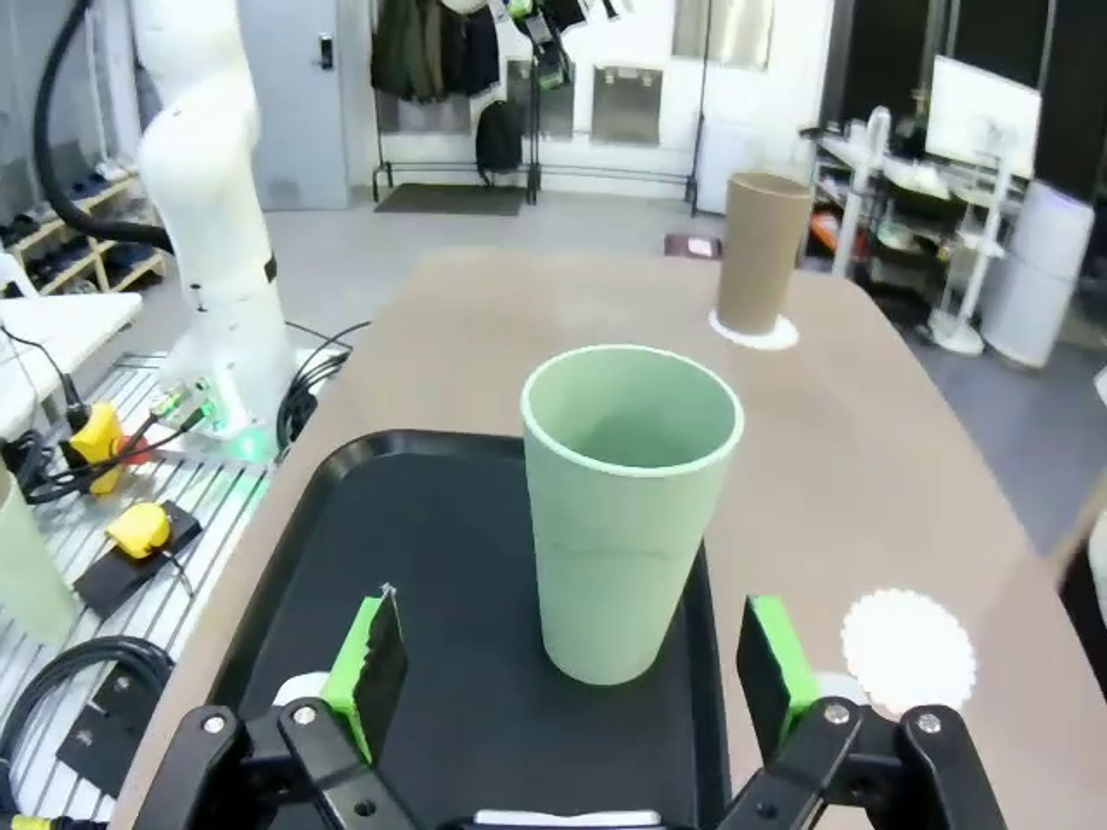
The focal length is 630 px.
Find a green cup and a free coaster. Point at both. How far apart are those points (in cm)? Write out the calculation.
Green cup: at (628, 509), depth ~ 21.8 cm
Free coaster: at (903, 645), depth ~ 32.9 cm
Gap in the image plane ~ 21.6 cm
Depth gap = 32.9 - 21.8 = 11.1 cm
Straight-line distance = sqrt(gap in the image plane**2 + depth gap**2) = sqrt(21.6**2 + 11.1**2) = 24.3 cm
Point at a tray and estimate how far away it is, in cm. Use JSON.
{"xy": [417, 571], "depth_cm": 36.9}
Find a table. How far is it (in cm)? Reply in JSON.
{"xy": [865, 467], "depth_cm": 46.4}
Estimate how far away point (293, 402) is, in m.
0.69
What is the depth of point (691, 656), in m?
0.32
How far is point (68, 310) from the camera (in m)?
0.84
